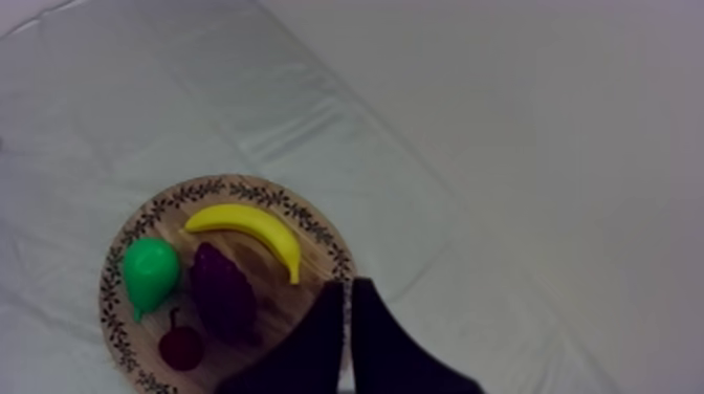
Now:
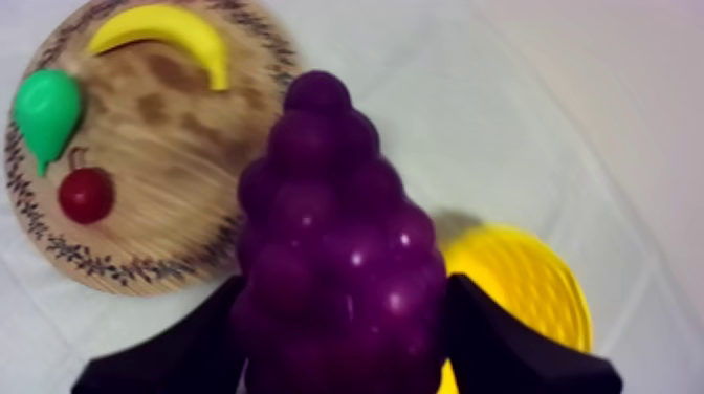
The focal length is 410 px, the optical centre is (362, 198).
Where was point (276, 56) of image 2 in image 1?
[335, 260]
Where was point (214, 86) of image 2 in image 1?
[290, 281]
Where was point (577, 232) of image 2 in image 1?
out of view
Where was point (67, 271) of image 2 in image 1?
out of view
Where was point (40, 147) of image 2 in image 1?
[142, 300]
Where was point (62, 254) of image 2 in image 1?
[151, 388]
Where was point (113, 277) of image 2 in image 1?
out of view
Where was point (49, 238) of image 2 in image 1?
[140, 373]
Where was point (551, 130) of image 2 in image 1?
[536, 318]
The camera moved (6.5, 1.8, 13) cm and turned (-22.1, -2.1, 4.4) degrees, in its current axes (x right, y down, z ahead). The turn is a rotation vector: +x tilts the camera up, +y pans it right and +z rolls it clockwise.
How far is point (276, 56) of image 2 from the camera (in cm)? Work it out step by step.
Match in image 1: (335, 260)
Lens distortion: too large to triangulate
Estimated depth ~ 34.8 cm
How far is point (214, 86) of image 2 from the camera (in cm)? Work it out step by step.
Match in image 1: (290, 281)
Lens distortion: too large to triangulate
Estimated depth ~ 32.9 cm
